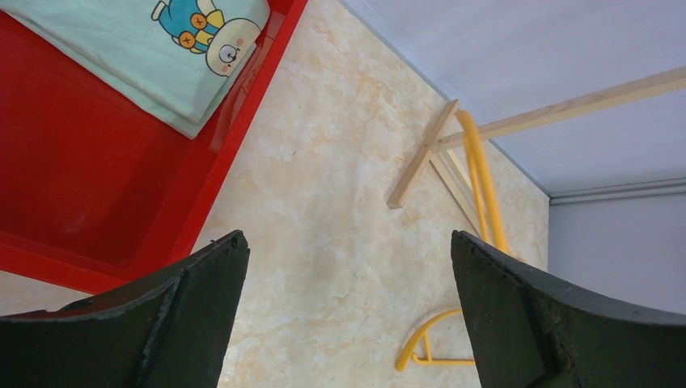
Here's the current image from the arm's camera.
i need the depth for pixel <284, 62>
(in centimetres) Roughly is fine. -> 43 centimetres
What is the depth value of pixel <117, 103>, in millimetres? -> 299 millimetres
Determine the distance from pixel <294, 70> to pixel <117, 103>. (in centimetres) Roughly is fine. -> 20 centimetres
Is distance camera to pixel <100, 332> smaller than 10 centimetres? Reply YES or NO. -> YES
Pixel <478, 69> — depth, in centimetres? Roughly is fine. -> 62 centimetres
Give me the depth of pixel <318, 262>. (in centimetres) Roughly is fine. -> 42 centimetres
